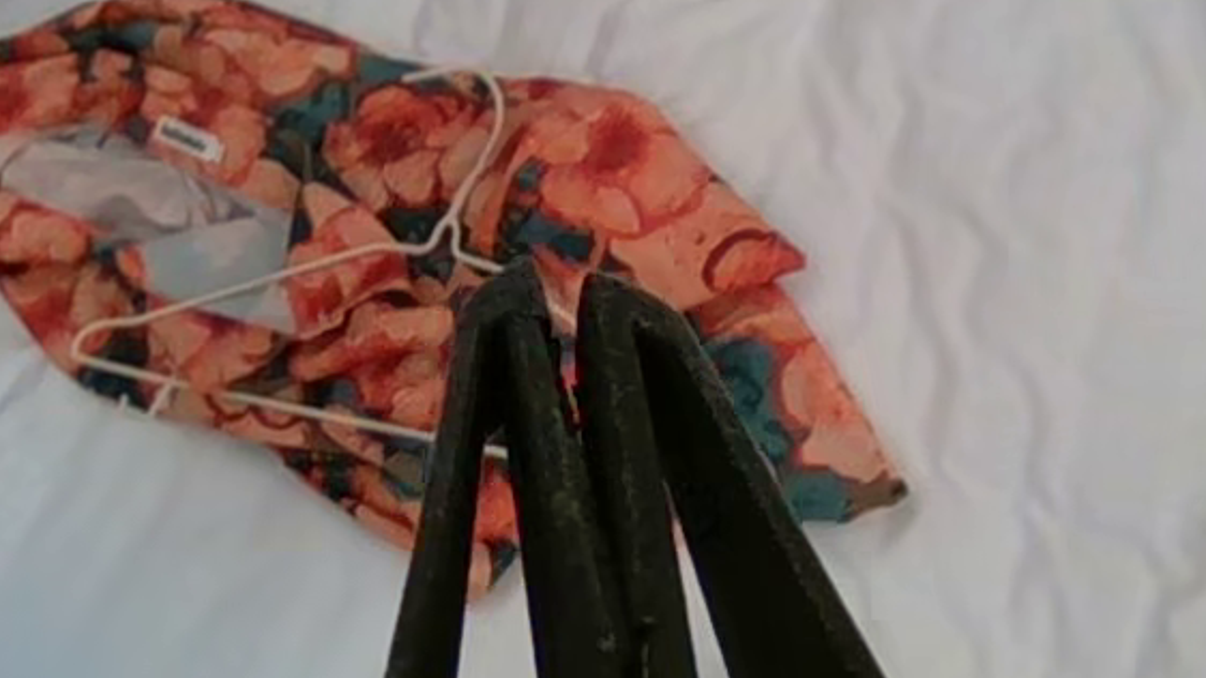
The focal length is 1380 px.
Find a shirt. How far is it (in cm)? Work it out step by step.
Location: (372, 237)
Endpoints: (347, 512), (455, 70)
Apparent size = √((455 - 347)² + (512 - 70)²) = 455 px
Physical size ≈ 27.8 cm
Depth = focal length · physical size / apparent size = 1380 · 27.8 / 455 = 84.3 cm
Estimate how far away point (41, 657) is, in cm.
79.3
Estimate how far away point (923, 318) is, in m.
0.719
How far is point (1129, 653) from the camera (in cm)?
63.5
